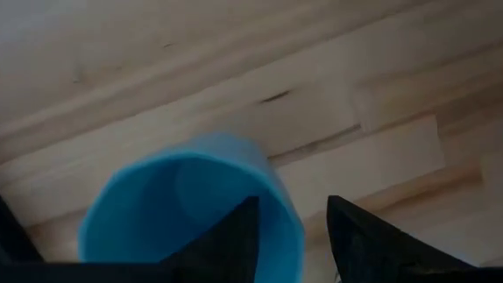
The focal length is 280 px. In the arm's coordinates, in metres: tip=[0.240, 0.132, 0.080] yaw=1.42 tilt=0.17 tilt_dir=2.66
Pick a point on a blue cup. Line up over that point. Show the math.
Blue cup: pixel (143, 215)
Where the gripper would land: (278, 163)
Gap right in the image ≈ -0.072 m
Gap up in the image ≈ -0.013 m
Image right, in the arm's axes = (cos(yaw), sin(yaw)) = (cos(1.42), sin(1.42)) = (0.150, 0.989)
Image up, in the arm's axes = (-sin(yaw), cos(yaw)) = (-0.989, 0.150)
Move = gap right · image right + gap up · image up = -0.072 · (0.150, 0.989) + (-0.013) · (-0.989, 0.150) = (0.002, -0.073) m
New position = tip + move = (0.240, 0.132) + (0.002, -0.073) = (0.242, 0.059) m
Length of the move = √(0.002² + (-0.073)²) = 0.073 m
Lined up before moving (within 0.02 m)? 0.073 ≥ 0.02, so no
